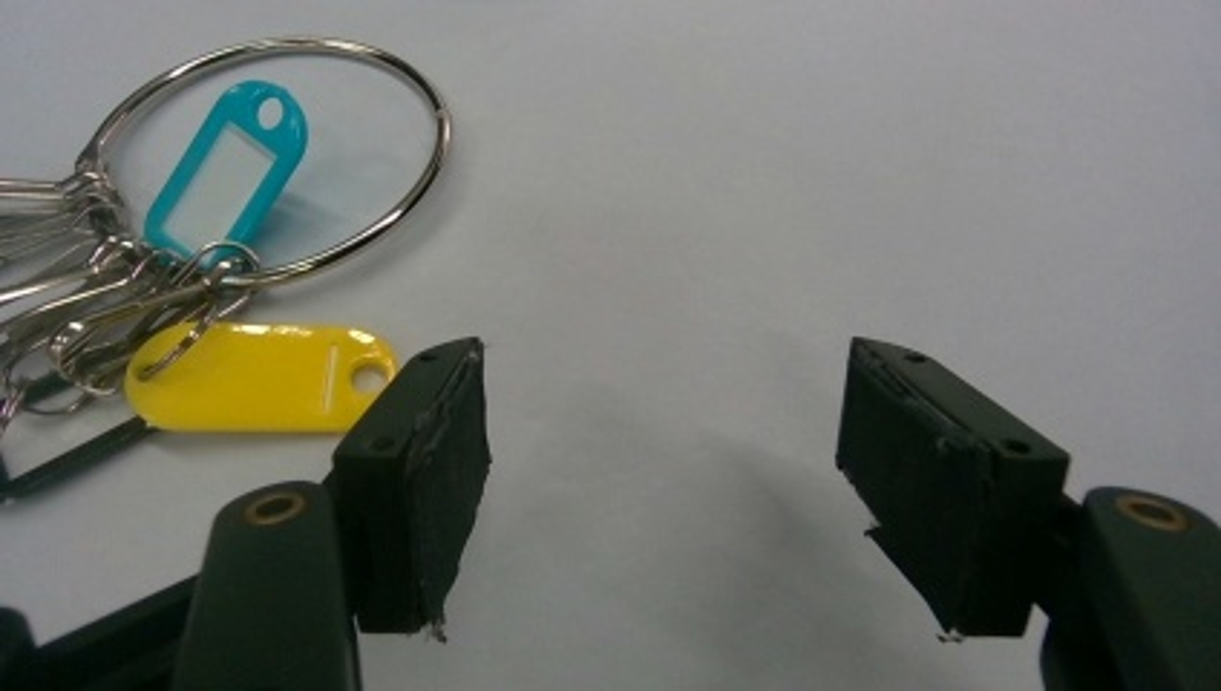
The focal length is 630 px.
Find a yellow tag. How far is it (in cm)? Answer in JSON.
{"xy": [263, 378], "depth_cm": 12.1}
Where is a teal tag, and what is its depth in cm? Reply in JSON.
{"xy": [223, 174], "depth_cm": 13.5}
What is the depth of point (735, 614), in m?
0.111
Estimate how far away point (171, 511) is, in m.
0.114
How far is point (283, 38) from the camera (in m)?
0.179
